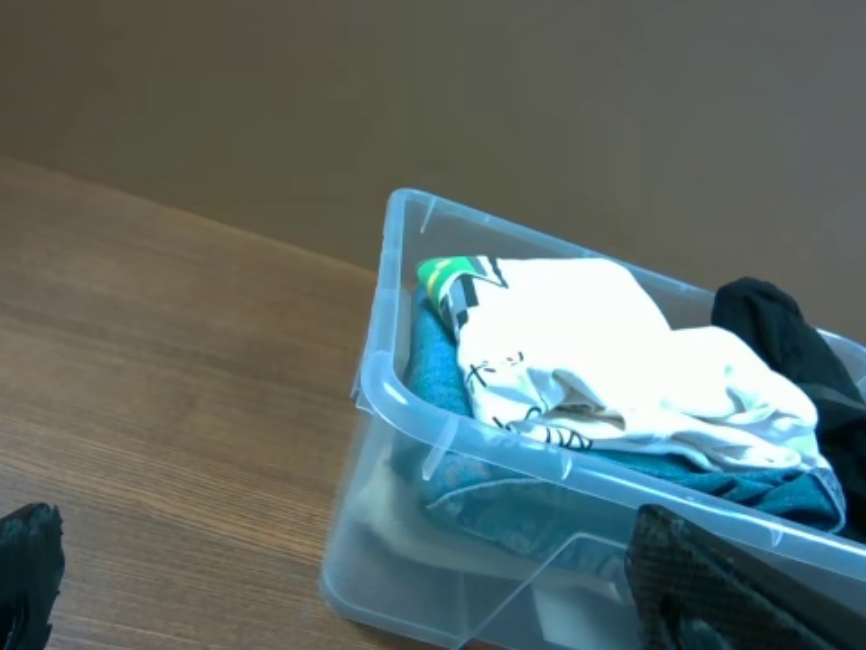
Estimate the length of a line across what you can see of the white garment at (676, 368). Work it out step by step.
Physical span ≈ 15.1 cm
Edges: (454, 331), (798, 389)
Span in the image = sqrt((798 - 454)^2 + (389 - 331)^2) = 349 px
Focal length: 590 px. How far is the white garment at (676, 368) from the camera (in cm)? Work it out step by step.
Depth = focal length * physical span / span in the image = 590 * 15.1 / 349 = 25.5 cm
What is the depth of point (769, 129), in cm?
52.7
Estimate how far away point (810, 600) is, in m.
0.064
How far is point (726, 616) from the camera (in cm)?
7.2
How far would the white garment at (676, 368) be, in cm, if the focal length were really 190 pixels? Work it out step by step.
Depth = focal length * physical span / span in the image = 190 * 15.1 / 349 = 8.2 cm
